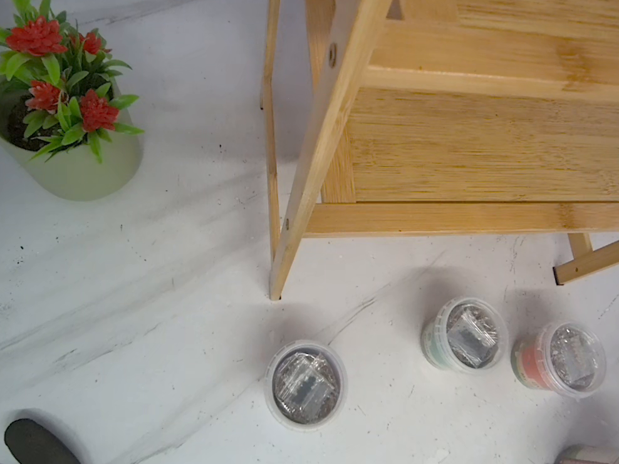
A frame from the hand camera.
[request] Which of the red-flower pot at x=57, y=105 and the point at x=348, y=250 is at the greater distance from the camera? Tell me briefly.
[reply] Farther: the point at x=348, y=250
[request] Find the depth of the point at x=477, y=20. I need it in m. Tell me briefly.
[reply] Roughly 0.156 m.
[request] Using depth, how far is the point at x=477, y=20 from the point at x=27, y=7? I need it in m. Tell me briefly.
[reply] Around 0.294 m, point to point.
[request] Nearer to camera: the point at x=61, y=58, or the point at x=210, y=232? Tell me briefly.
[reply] It's the point at x=61, y=58.
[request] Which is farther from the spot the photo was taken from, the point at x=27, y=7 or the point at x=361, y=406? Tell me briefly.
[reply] Farther: the point at x=361, y=406
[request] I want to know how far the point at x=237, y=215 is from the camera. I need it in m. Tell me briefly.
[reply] About 0.452 m.
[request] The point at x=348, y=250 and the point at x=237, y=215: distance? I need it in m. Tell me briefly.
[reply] Close to 0.123 m.
